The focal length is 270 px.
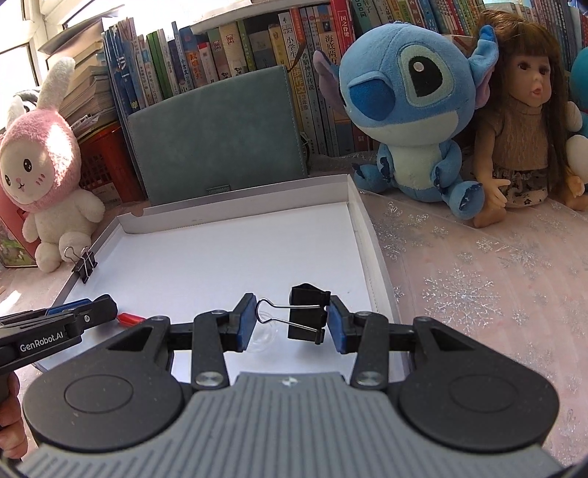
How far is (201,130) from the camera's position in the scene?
11.65 inches

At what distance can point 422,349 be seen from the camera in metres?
0.068

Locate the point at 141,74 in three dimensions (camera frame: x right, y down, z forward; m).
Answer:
(-0.214, -0.228, 0.302)

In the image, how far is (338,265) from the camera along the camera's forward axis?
0.224 metres

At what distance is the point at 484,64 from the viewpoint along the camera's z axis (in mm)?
166

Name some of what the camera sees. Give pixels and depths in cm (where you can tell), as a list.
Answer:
- blue Stitch plush (412, 121): 20.4 cm
- black binder clip (307, 312): 14.1 cm
- doll (522, 121)

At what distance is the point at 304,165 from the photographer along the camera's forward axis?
0.306 metres

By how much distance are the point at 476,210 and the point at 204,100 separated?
12.25 inches

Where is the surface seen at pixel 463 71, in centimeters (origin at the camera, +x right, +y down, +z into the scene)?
(14.7, -13.8, 16.8)

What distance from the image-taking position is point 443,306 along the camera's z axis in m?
0.172

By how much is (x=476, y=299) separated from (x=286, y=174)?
0.767ft

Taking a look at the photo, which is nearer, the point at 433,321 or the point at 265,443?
the point at 265,443

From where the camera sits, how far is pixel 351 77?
21.4 cm

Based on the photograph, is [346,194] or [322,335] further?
[346,194]

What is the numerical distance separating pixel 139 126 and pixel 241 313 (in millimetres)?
315

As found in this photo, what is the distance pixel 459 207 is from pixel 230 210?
23.9 centimetres

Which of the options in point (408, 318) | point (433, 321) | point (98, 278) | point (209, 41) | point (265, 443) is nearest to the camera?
point (265, 443)

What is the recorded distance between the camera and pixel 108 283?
256 millimetres
